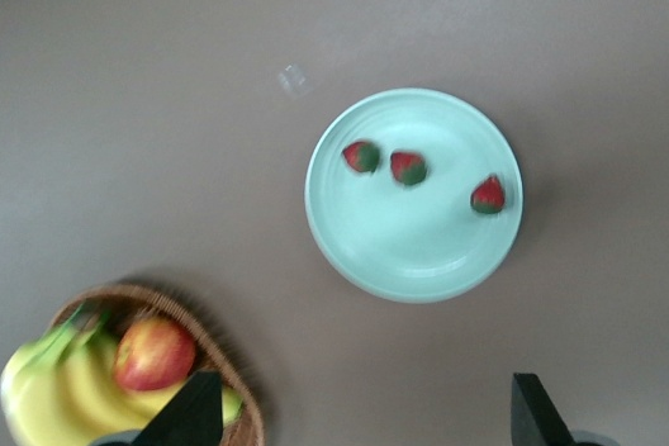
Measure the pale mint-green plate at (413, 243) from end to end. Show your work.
Real size ≈ 19.6 cm
Edge pixels: (305, 195), (521, 195)
Apparent size = 521 - 305 = 216 px
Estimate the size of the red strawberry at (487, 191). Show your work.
Real size ≈ 3.0 cm
Edge pixels: (487, 179), (487, 213)
Apparent size = 213 - 179 = 34 px
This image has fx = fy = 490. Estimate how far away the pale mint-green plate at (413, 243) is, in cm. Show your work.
Depth = focal length · real size / apparent size = 490 · 19.6 / 216 = 44.5 cm
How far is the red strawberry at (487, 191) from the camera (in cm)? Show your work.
Depth = focal length · real size / apparent size = 490 · 3.0 / 34 = 43.2 cm
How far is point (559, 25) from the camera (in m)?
0.413
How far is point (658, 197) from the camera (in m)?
0.438
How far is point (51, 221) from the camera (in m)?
0.530
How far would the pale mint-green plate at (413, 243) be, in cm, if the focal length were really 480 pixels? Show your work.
Depth = focal length · real size / apparent size = 480 · 19.6 / 216 = 43.6 cm
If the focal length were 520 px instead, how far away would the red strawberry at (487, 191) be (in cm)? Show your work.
Depth = focal length · real size / apparent size = 520 · 3.0 / 34 = 45.9 cm
